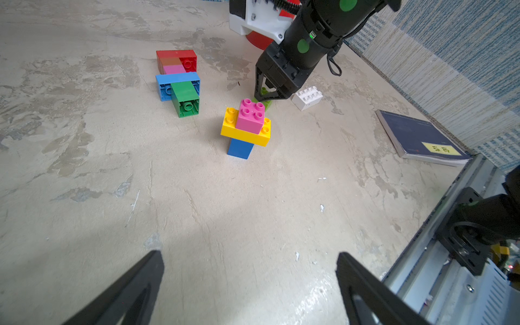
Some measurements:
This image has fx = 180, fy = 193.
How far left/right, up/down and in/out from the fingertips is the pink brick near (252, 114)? Relative to the jaws and in their own frame, the pink brick near (252, 114) is 0 mm to the left, 33 mm up and 152 mm forward.
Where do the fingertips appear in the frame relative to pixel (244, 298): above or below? The fingertips appear above pixel (244, 298) in the frame.
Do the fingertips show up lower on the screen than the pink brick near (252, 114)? Yes.
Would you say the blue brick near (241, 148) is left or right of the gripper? For alignment with the blue brick near (241, 148), the direction of travel is left.
